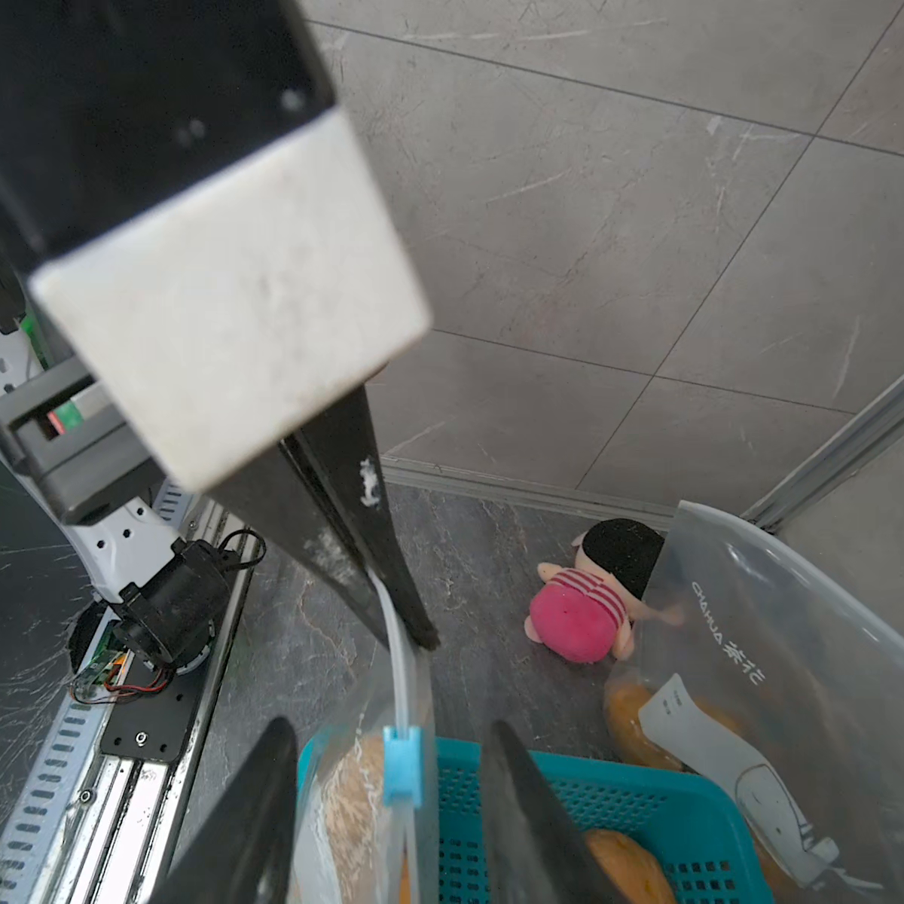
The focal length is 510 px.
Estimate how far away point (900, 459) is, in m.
0.60
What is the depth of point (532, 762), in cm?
8.7
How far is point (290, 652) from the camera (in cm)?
51.9
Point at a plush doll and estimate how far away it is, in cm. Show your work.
Pixel: (584, 610)
Opposite edges: (577, 662), (611, 519)
Apparent size = √((611 - 577)² + (662 - 519)²) = 147 px
Real size ≈ 15.9 cm
Distance from the camera = focal length · real size / apparent size = 510 · 15.9 / 147 = 55.2 cm
